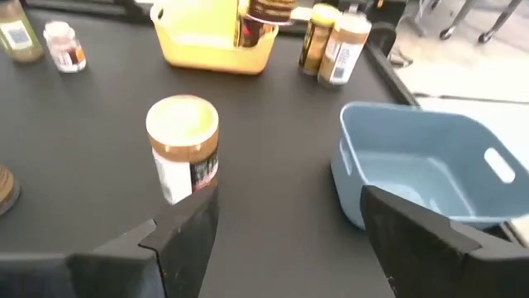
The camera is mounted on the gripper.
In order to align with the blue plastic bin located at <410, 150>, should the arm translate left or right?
right
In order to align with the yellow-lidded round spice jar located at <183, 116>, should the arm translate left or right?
left
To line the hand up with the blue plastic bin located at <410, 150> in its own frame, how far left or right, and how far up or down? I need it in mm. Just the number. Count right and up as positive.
(199, -80)
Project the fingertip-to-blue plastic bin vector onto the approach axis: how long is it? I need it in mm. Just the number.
267
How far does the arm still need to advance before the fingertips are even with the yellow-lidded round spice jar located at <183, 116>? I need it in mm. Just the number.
125
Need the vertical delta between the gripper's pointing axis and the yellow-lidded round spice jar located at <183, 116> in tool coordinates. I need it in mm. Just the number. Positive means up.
3
